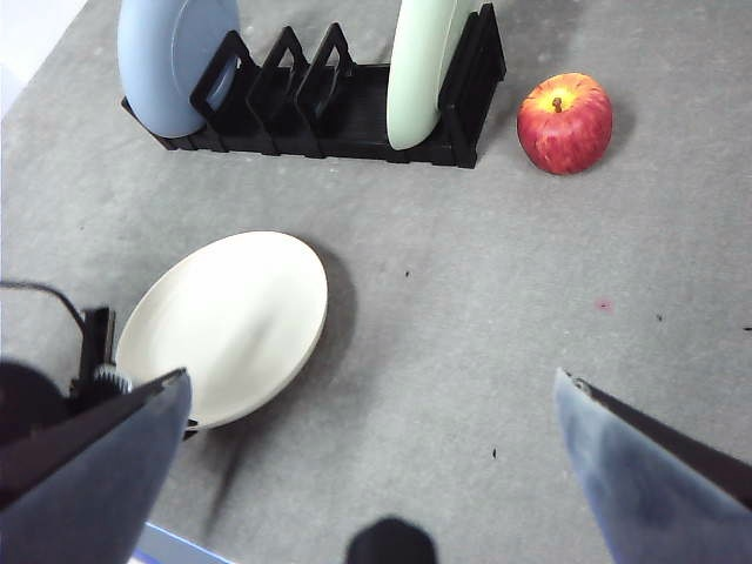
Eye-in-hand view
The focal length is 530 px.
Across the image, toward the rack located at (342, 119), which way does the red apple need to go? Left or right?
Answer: Left.
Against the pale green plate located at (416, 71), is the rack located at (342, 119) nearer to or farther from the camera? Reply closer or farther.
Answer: Farther.
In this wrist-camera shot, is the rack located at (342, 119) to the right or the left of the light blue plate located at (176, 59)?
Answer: Right.
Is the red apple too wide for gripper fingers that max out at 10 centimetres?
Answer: No.
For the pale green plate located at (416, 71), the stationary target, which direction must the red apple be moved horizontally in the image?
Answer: Left.
